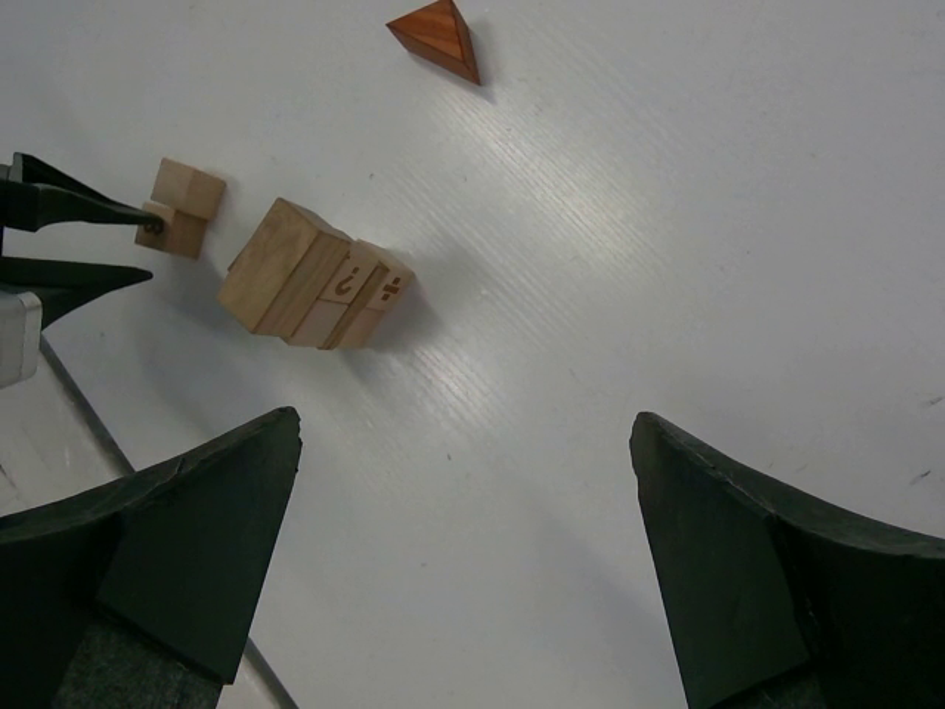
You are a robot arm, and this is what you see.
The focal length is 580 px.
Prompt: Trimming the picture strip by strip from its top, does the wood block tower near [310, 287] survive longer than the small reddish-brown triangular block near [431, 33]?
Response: yes

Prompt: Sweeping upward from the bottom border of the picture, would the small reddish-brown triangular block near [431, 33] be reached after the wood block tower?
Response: yes

